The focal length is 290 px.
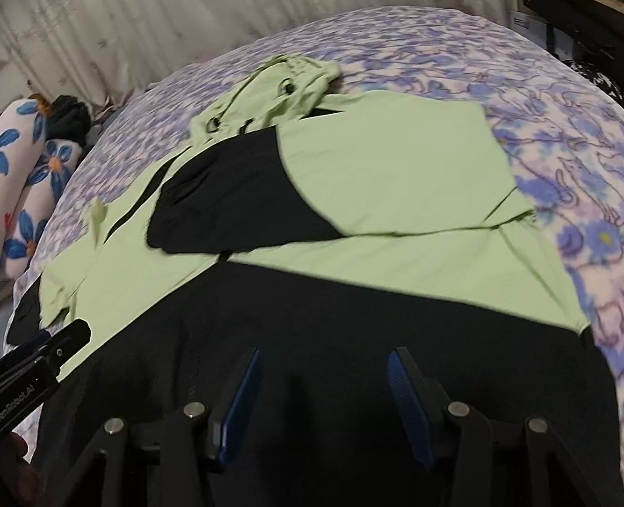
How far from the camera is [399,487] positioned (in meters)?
0.107

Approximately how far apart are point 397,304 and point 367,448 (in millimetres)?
90

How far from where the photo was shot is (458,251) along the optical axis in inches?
7.37

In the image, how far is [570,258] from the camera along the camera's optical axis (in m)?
0.163

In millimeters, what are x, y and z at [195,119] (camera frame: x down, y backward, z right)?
(-247, -452, -212)

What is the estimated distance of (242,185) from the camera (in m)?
0.298

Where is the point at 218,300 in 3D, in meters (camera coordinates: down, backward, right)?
(0.038, -0.230, -0.079)

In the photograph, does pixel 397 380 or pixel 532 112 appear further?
pixel 532 112

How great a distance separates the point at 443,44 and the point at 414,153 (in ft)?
1.441

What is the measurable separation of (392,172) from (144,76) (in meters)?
1.498

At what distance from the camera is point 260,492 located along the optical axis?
123 mm

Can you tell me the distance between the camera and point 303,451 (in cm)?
13.5

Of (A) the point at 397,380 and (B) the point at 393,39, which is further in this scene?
(B) the point at 393,39

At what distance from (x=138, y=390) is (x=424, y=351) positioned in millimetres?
231

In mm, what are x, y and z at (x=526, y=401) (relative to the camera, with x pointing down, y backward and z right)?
(78, -109, 117)

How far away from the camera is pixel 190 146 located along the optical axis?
0.416 m

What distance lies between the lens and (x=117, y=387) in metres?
0.204

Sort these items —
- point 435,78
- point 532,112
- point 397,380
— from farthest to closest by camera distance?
point 435,78
point 532,112
point 397,380

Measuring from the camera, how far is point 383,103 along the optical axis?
1.124 ft

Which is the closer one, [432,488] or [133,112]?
[432,488]

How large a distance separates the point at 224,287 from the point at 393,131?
0.820 feet

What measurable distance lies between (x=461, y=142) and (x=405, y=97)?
138mm

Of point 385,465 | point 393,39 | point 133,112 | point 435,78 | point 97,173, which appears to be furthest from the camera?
point 133,112
